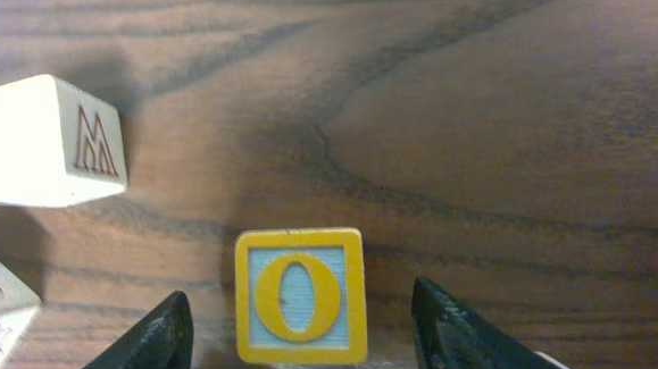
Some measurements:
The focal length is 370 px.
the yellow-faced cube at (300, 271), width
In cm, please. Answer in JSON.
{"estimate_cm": 2.8}
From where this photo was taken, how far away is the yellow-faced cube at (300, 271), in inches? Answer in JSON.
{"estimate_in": 3.3}
